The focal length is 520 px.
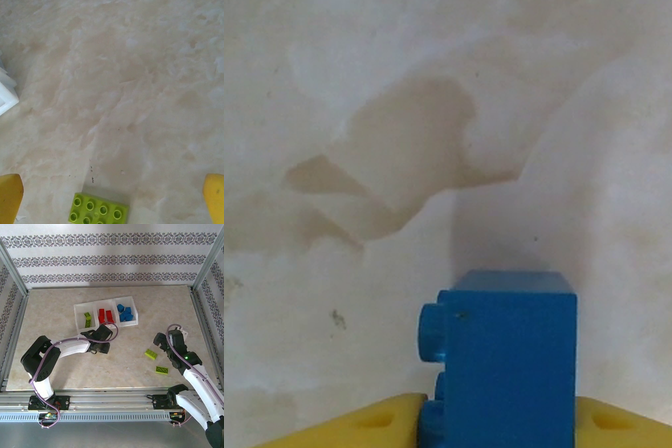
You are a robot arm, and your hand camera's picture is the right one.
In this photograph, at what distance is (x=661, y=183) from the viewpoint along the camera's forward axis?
10.7cm

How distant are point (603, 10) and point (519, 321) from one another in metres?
0.07

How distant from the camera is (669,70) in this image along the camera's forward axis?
107mm

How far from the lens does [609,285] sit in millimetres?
107

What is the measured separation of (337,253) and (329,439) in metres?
0.04

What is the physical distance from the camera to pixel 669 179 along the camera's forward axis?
107 mm

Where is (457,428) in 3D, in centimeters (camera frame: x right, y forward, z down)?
(0.1, 7.5, 3.0)

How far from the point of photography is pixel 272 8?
10.6 cm

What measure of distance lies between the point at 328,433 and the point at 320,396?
0.109 ft

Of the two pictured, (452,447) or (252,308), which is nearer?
(452,447)

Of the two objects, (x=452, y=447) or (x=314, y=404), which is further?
(x=314, y=404)

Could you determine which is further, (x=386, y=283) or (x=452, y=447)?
(x=386, y=283)

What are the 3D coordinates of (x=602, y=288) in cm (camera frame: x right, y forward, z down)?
(3.3, 10.7, 1.4)

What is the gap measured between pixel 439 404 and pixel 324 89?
2.55 inches

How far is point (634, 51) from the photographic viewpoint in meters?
0.11

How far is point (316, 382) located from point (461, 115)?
0.202ft

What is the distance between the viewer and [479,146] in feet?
0.35

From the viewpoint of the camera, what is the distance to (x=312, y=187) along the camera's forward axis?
0.11 metres

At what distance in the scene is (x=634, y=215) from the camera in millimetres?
107

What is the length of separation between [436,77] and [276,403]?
0.07 m

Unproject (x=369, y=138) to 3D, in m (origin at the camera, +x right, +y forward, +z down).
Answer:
(-0.016, 0.107, -0.017)
